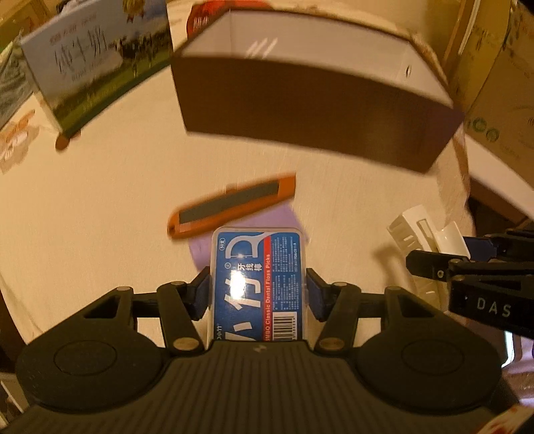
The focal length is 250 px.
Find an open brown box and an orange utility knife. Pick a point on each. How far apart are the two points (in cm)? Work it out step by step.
Open brown box: at (317, 124), depth ~ 26.6 cm
Orange utility knife: at (230, 205), depth ~ 24.2 cm
Offset in the image plane ~ 13.3 cm
Depth offset = 26.6 - 24.2 = 2.4 cm
Distance = sqrt(offset in the image plane**2 + depth offset**2) = sqrt(13.3**2 + 2.4**2) = 13.5 cm
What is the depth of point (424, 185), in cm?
28.4
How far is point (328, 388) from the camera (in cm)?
4.4
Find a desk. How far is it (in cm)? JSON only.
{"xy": [100, 200], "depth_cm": 26.1}
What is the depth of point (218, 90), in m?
0.247
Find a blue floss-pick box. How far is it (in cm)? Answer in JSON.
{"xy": [259, 284], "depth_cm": 12.5}
